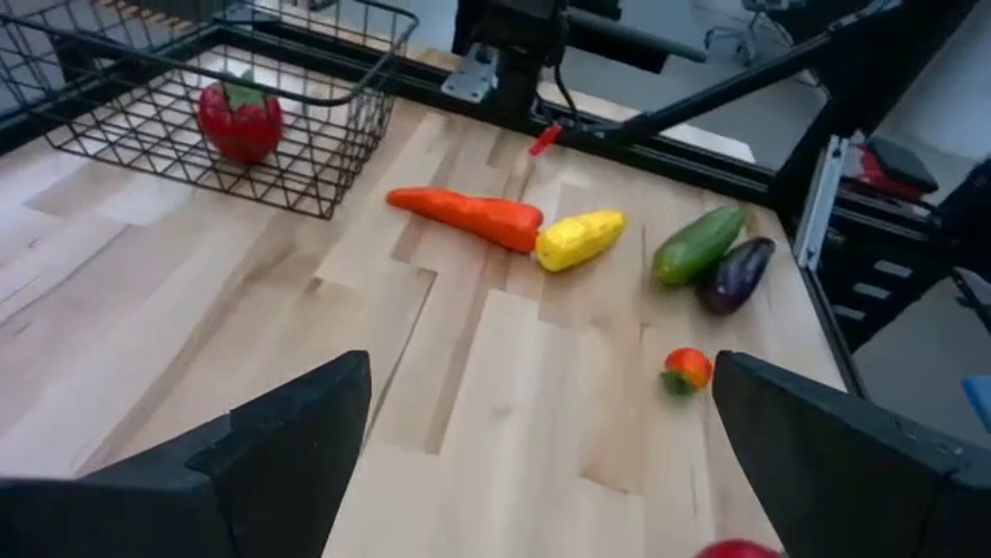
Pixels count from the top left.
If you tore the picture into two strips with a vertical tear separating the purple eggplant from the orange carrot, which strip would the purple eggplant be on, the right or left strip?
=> Right
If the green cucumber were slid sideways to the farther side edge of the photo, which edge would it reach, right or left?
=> Left
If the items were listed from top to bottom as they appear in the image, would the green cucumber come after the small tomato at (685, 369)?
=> No
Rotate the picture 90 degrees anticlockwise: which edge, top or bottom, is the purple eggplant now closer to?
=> Top
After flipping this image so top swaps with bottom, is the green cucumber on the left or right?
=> Right
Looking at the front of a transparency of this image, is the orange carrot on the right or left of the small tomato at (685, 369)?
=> Left
